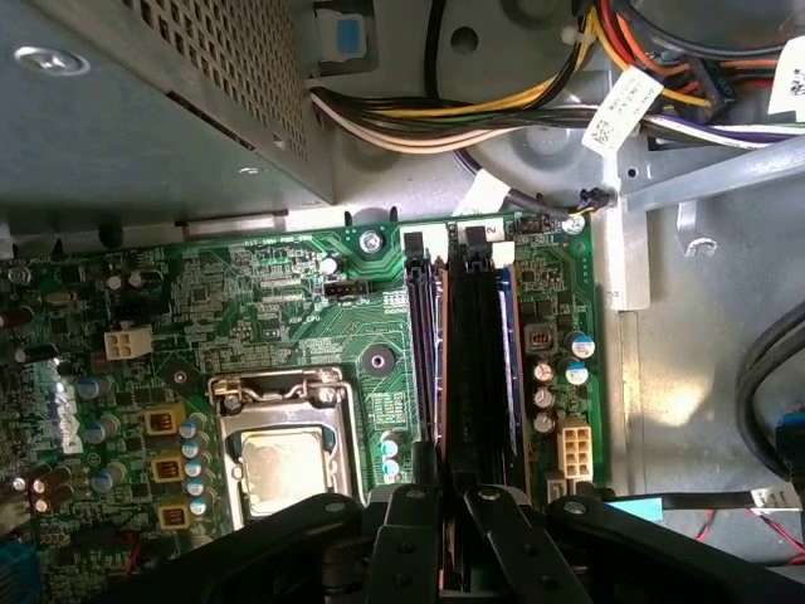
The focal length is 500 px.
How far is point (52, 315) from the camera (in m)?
0.19
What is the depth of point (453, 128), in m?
0.17
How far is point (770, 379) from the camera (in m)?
0.20
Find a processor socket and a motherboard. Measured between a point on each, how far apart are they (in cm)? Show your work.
Processor socket: pixel (286, 422), depth ≈ 18.2 cm
Motherboard: pixel (196, 386), depth ≈ 18.6 cm
Gap across the image ≈ 3.7 cm
Depth gap = 18.6 - 18.2 = 0.4 cm
Straight-line distance = sqrt(gap across the image^2 + depth gap^2) = sqrt(3.7^2 + 0.4^2) = 3.7 cm
